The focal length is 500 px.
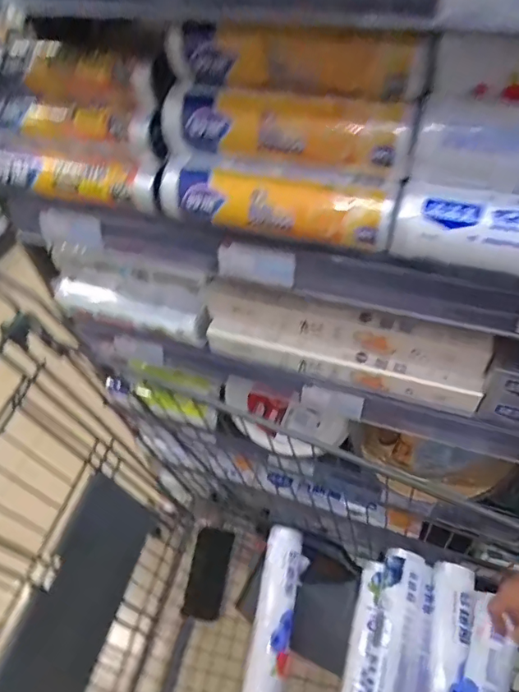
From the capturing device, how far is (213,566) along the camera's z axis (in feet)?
2.770

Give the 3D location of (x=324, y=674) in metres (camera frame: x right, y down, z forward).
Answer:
(0.096, 0.484, 0.731)

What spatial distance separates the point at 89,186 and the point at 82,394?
318 mm

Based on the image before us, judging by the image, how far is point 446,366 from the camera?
0.523 m

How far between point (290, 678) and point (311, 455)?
1.139ft

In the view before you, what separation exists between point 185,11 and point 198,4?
16mm

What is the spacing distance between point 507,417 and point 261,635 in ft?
1.632

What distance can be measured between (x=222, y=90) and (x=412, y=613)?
27.06 inches

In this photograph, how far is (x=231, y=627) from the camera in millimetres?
791

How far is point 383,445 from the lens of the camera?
0.710 meters

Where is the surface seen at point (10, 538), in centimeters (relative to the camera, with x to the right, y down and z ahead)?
(-29.1, 22.5, 57.9)

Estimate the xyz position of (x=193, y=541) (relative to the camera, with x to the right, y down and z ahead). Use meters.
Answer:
(-0.115, 0.340, 0.863)

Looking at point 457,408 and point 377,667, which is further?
point 377,667

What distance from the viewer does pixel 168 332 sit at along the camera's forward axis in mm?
614

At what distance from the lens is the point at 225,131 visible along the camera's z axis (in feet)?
1.353

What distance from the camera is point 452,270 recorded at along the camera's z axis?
389 mm

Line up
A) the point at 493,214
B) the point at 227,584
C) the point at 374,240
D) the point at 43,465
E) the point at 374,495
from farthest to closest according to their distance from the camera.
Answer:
the point at 227,584, the point at 374,495, the point at 43,465, the point at 374,240, the point at 493,214

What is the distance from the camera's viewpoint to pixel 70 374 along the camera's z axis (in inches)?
26.35

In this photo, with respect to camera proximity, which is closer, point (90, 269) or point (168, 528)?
point (90, 269)

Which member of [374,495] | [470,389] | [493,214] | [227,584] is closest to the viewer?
[493,214]

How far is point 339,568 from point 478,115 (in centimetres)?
69.7

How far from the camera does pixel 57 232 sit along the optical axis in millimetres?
524

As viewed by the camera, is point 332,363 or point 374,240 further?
point 332,363
